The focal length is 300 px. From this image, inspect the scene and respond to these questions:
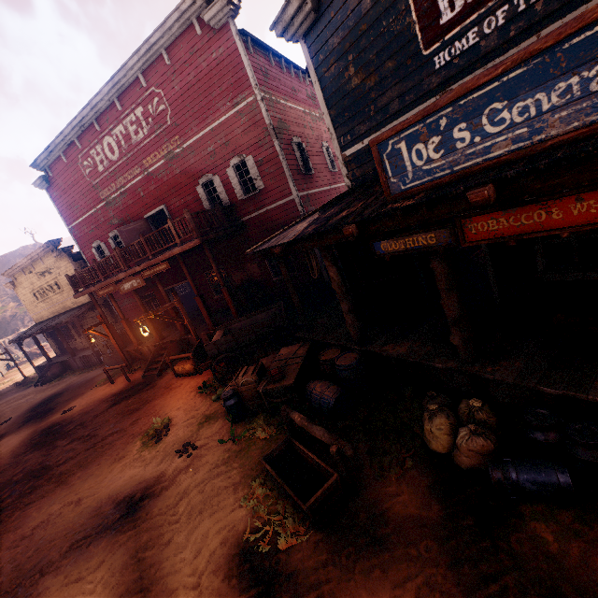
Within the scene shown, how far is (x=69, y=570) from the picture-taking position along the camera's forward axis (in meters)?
5.28

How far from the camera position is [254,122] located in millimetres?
12055

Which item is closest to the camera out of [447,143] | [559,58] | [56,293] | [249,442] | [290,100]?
[559,58]

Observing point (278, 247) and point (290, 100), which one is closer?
point (278, 247)

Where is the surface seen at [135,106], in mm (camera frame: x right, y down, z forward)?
(-7600, -8994, 13938)

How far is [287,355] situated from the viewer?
8195 millimetres

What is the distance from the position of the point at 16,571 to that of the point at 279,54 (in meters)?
18.6

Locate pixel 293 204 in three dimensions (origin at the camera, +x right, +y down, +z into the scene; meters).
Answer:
(-0.22, -4.04, 12.73)

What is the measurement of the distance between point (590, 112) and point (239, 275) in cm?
1397

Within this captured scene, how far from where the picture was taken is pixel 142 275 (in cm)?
1343

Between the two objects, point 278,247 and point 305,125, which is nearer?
point 278,247

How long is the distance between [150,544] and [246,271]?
1145 centimetres

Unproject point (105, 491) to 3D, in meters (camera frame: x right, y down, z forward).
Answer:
(-4.55, 4.53, 7.02)

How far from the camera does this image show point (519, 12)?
153 inches

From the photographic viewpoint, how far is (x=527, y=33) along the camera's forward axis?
393cm

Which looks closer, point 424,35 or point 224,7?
point 424,35

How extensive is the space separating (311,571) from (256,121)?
1353cm

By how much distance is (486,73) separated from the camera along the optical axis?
112 inches

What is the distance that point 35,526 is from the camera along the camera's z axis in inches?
268

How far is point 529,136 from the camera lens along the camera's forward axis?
2832mm

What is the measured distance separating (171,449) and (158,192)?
12770mm

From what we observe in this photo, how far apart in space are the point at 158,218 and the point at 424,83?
17.1 m

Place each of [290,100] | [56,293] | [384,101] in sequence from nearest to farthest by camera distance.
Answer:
[384,101] → [290,100] → [56,293]
